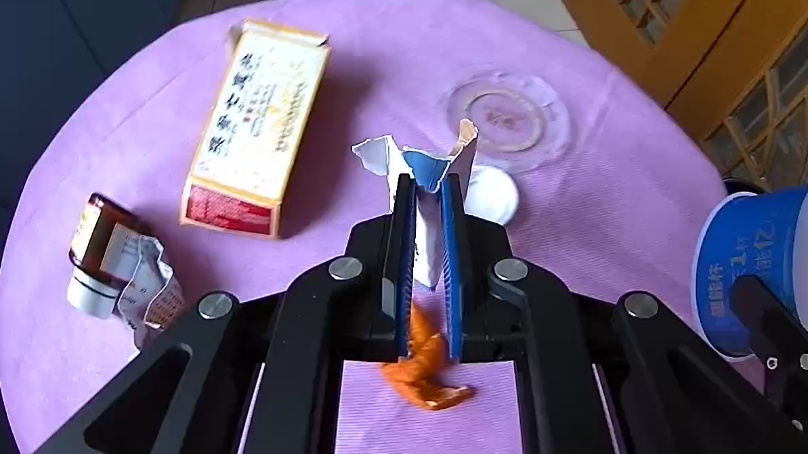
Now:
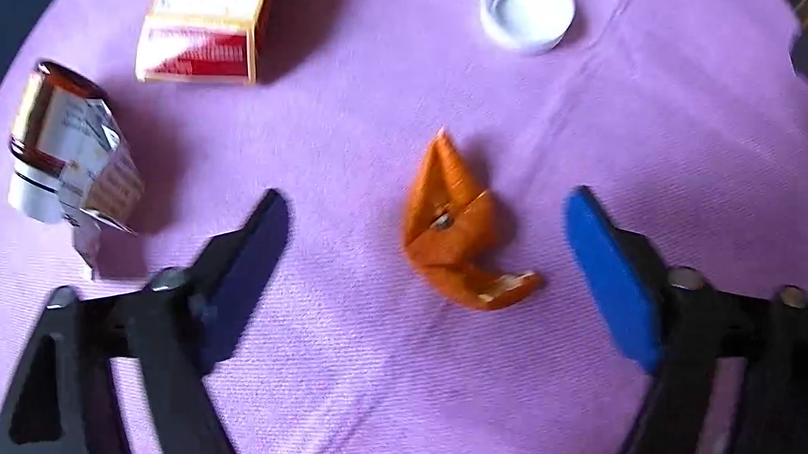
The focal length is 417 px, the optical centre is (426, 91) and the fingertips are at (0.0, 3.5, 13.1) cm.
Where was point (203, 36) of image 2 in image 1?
[237, 203]
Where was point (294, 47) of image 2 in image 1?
[305, 212]
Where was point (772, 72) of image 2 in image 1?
[680, 242]
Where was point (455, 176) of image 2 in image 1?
[417, 323]
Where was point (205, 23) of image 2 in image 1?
[239, 195]
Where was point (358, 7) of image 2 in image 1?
[355, 185]
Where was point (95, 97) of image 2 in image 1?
[147, 233]
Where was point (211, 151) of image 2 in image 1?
[240, 284]
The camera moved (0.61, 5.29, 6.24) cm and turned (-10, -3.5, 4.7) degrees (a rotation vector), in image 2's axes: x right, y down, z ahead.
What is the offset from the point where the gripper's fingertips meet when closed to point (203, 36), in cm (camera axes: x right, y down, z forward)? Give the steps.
Same point in image 1: (237, 203)
Lens distortion: too large to triangulate
Depth ≈ 14.6 cm
Right of the camera ≈ -8.8 cm
Down from the camera ≈ -2.1 cm
Offset = (right, down, depth) - fingertips = (-8.8, -2.1, 14.6) - (0.0, 3.5, 13.1) = (-8.8, -5.6, 1.5) cm
If I closed now, would that point be between the fingertips? no
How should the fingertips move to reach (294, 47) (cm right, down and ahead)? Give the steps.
Same point in image 1: (305, 212)
Lens distortion: too large to triangulate
Depth ≈ 17.3 cm
Right of the camera ≈ -5.7 cm
Down from the camera ≈ -1.9 cm
Offset = (right, down, depth) - fingertips = (-5.7, -1.9, 17.3) - (0.0, 3.5, 13.1) = (-5.7, -5.4, 4.2) cm
If I closed now, would that point be between the fingertips? no
